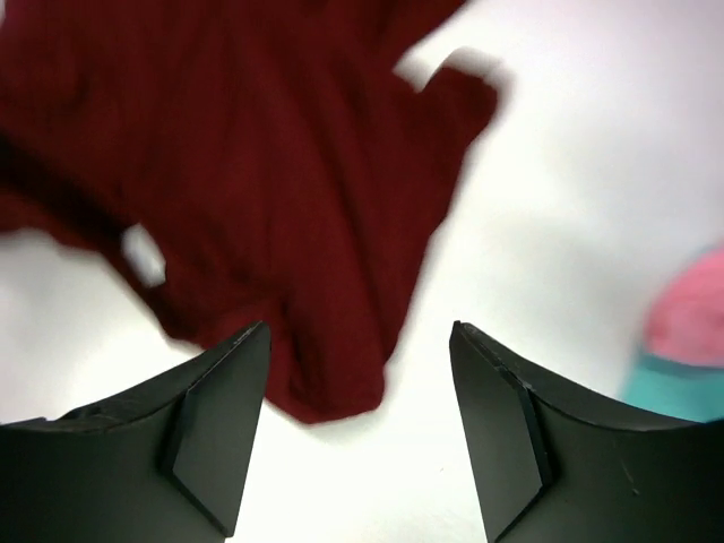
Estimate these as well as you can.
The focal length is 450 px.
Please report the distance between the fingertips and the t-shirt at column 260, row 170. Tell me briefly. From the fingertips, the distance to the t-shirt at column 260, row 170 comes to 20.0 centimeters.
